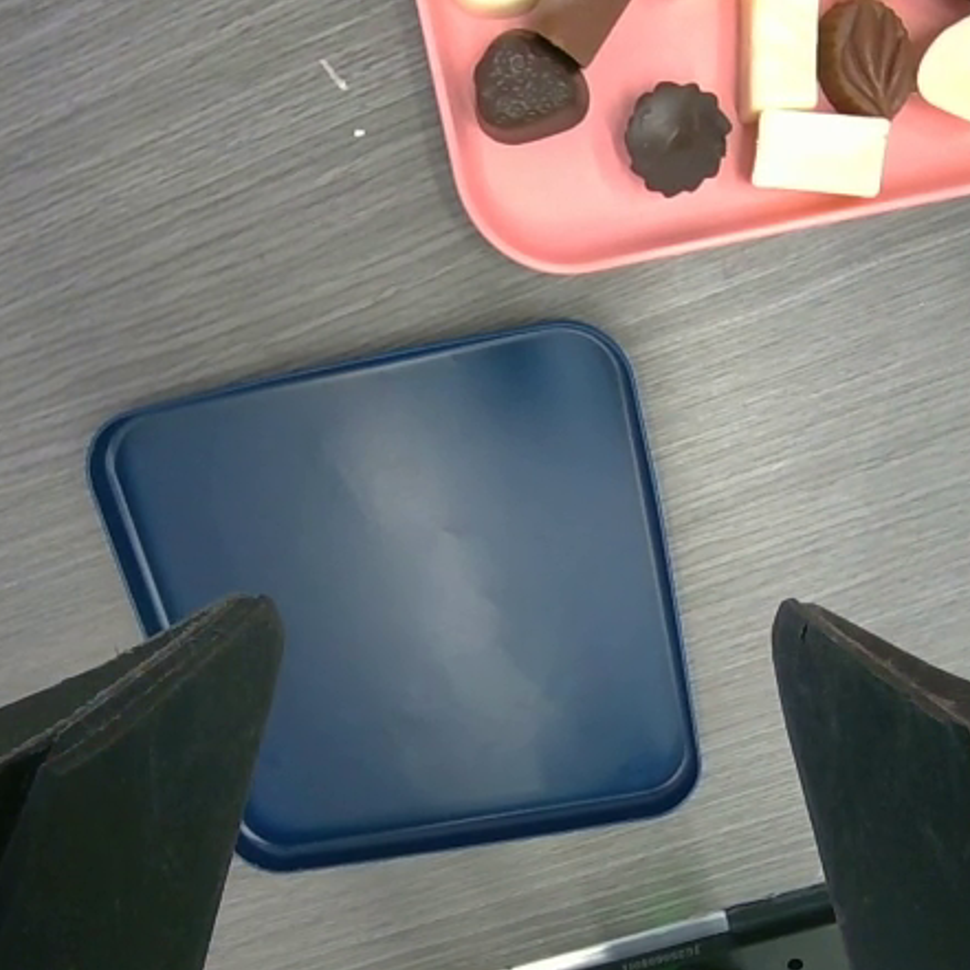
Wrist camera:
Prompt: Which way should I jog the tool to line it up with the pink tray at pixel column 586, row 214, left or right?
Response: Right

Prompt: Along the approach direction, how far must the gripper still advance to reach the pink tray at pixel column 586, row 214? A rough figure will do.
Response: 156mm

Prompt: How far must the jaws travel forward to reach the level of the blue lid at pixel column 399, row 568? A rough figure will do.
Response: 97mm

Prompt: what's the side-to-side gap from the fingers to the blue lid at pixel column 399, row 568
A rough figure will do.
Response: Left by 47mm

